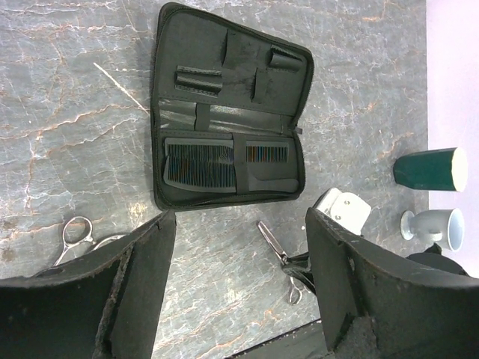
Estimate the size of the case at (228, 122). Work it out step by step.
Actual size ≈ 20.8 cm
Endpoints: (222, 206), (236, 24)
Apparent size = √((236 − 222)² + (206 − 24)²) = 183 px
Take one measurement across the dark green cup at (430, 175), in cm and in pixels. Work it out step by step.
Actual size ≈ 7.7 cm
Endpoints: (430, 150), (430, 190)
Apparent size = 190 − 150 = 40 px
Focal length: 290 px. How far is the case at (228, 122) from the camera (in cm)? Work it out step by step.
Distance from the camera = focal length × actual size ÷ apparent size = 290 × 20.8 ÷ 183 = 33.0 cm
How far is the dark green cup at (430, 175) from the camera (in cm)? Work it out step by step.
Distance from the camera = focal length × actual size ÷ apparent size = 290 × 7.7 ÷ 40 = 55.8 cm
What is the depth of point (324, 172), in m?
0.481
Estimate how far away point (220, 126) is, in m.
0.353
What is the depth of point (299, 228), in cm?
44.3
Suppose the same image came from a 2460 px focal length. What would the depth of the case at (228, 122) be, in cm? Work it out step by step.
Distance from the camera = focal length × actual size ÷ apparent size = 2460 × 20.8 ÷ 183 = 279.6 cm
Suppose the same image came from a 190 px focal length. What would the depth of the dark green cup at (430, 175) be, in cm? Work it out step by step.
Distance from the camera = focal length × actual size ÷ apparent size = 190 × 7.7 ÷ 40 = 36.6 cm
